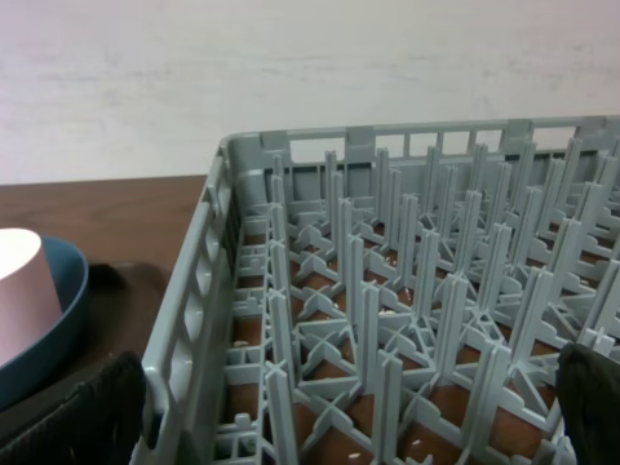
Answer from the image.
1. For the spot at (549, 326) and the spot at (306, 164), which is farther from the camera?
the spot at (306, 164)
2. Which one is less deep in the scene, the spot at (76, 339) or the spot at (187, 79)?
the spot at (76, 339)
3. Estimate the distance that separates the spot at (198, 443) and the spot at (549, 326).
about 24.9 centimeters
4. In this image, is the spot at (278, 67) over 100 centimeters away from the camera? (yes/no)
no
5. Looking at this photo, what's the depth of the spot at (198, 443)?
about 21.7 centimeters
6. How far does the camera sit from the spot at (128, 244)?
about 46.0 centimeters
